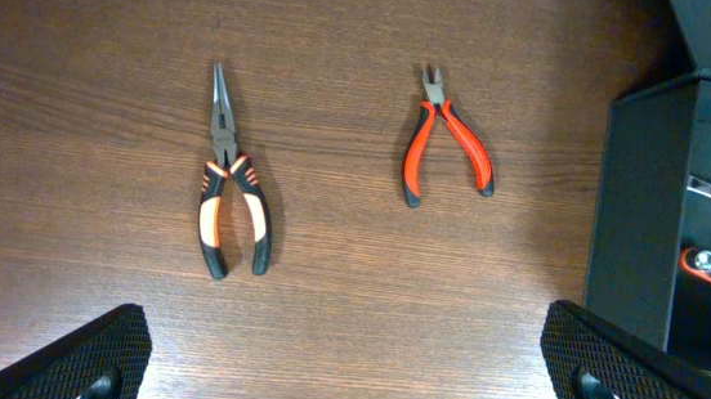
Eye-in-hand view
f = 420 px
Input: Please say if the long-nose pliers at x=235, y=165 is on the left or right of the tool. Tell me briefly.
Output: Left, no doubt.
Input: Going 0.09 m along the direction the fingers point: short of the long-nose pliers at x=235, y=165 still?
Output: yes
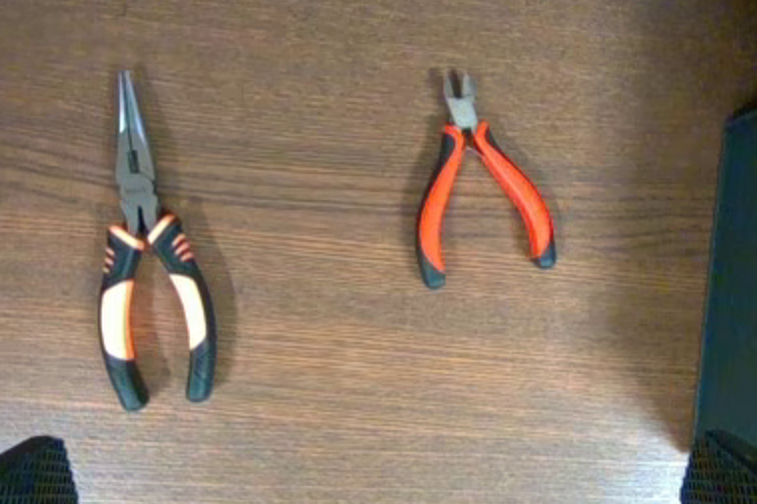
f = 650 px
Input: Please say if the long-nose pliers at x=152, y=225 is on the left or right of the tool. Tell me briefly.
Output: Left, no doubt.
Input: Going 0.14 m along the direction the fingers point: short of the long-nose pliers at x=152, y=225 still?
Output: yes
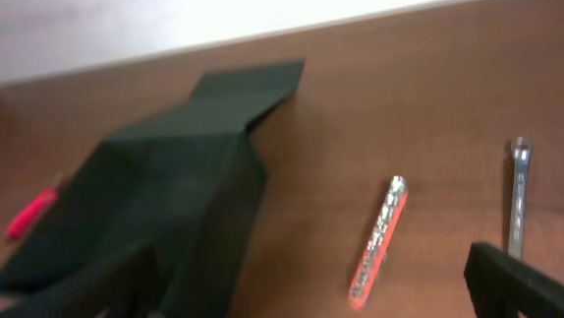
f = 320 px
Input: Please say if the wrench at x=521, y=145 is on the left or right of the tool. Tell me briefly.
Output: Right, no doubt.
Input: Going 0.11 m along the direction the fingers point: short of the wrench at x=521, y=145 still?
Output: yes
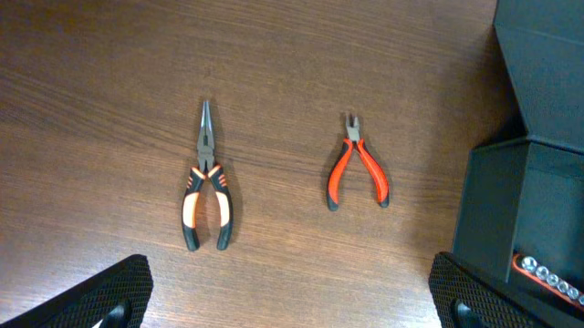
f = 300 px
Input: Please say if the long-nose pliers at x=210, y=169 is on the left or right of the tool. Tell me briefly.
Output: Left, no doubt.
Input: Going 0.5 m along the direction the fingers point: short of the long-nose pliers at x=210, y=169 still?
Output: no
